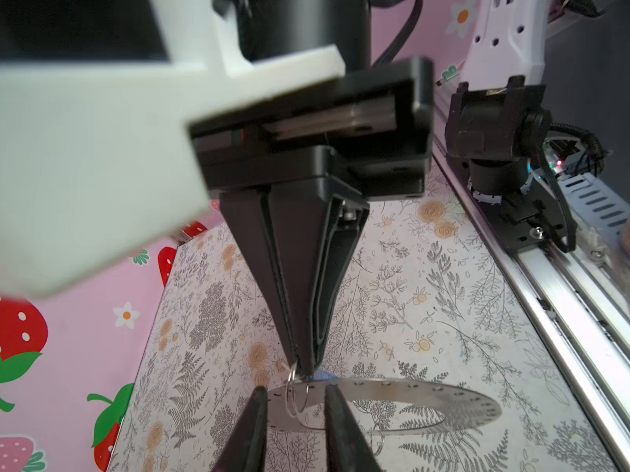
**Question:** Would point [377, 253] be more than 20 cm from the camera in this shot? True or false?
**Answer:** true

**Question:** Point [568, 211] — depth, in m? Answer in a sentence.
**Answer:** Point [568, 211] is at a depth of 0.295 m.

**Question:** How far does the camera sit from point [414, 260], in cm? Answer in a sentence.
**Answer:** From the lens, point [414, 260] is about 39.4 cm away.

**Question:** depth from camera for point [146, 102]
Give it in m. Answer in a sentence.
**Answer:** From the lens, point [146, 102] is about 0.033 m away.

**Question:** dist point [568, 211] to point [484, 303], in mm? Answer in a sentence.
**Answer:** The distance of point [568, 211] from point [484, 303] is about 120 mm.

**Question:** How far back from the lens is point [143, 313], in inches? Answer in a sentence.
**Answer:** Looking through the camera, point [143, 313] is about 25.6 in away.

